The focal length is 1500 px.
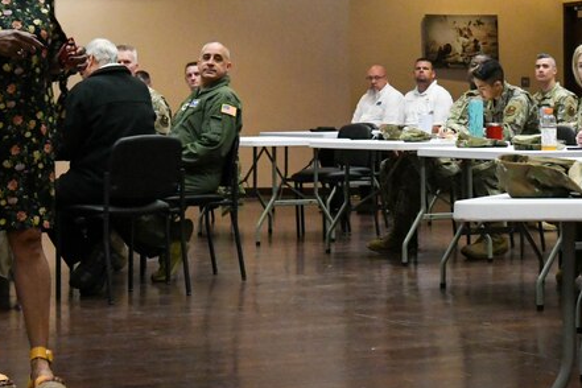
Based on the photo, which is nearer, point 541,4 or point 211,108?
point 211,108

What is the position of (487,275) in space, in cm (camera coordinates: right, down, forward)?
(102, 42, 779)

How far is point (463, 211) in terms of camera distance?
3062 mm

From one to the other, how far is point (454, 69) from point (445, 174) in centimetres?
642

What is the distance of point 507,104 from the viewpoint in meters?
8.43

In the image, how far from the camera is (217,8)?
14533 mm

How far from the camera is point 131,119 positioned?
7.15 metres

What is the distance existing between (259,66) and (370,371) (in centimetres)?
959

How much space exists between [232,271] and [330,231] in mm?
1450

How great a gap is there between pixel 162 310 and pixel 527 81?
30.6 ft

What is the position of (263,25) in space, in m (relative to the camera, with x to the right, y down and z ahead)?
(-0.27, -1.62, 14.45)

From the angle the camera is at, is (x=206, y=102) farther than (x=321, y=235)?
No

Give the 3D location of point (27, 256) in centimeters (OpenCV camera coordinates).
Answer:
(-78, 18, 454)

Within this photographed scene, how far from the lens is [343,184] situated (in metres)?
9.77

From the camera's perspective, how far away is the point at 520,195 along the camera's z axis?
309cm

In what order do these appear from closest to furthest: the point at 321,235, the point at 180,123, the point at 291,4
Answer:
the point at 180,123
the point at 321,235
the point at 291,4

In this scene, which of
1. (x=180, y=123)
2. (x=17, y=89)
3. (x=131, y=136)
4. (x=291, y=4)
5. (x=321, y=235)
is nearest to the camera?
(x=17, y=89)

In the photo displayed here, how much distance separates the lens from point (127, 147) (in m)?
6.84

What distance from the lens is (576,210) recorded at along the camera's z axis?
2.94 meters

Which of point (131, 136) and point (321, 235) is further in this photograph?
point (321, 235)

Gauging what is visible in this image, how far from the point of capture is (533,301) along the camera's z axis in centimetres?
676

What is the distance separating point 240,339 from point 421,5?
9.37 meters

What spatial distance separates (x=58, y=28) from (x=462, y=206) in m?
1.90
